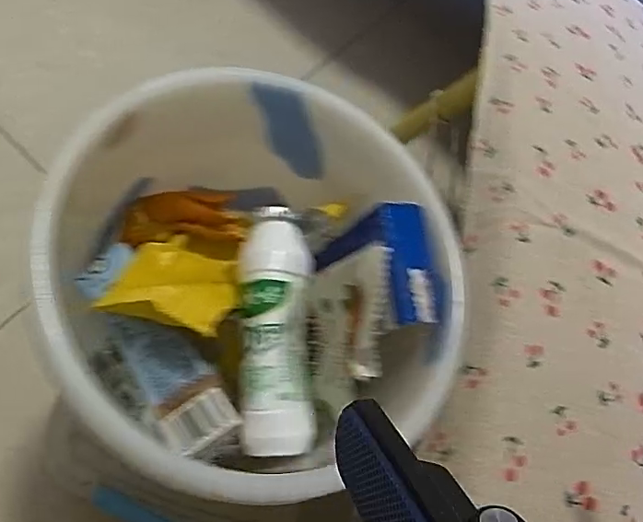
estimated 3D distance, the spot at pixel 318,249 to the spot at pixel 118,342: 4.2 inches
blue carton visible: YES
